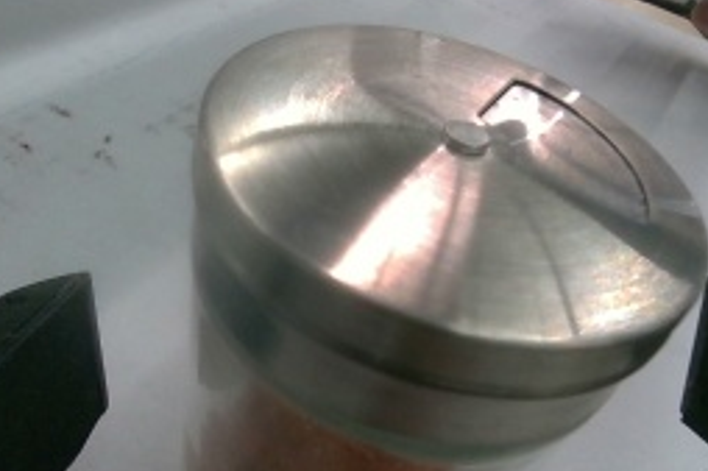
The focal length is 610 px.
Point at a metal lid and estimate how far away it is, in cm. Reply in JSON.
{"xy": [444, 218], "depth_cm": 4.8}
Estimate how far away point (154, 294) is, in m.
0.166
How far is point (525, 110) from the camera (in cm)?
6.3
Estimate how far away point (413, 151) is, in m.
0.054
